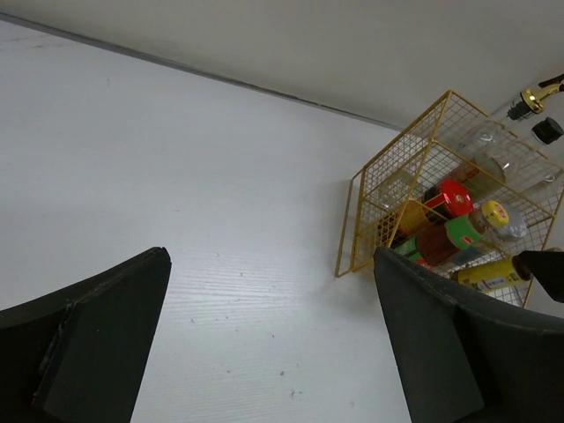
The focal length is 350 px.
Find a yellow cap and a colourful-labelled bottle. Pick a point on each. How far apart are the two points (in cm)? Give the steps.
Yellow cap: pixel (494, 211), depth ~ 40.0 cm
Colourful-labelled bottle: pixel (437, 242), depth ~ 45.0 cm
Gap in the image plane ~ 6.0 cm
Depth gap = 45.0 - 40.0 = 5.0 cm
Distance = sqrt(gap in the image plane**2 + depth gap**2) = sqrt(6.0**2 + 5.0**2) = 7.8 cm
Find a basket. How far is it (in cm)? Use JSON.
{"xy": [390, 184], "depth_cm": 55.0}
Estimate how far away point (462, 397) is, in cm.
7.8
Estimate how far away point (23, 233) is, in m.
0.369
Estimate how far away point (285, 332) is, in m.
0.458
